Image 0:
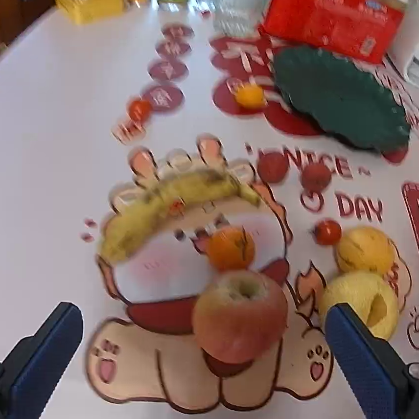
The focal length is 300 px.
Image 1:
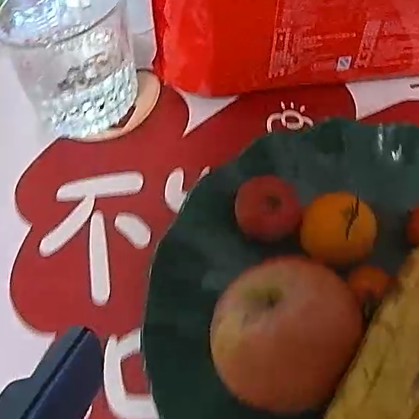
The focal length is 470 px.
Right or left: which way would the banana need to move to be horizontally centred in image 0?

Right

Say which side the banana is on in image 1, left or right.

Right

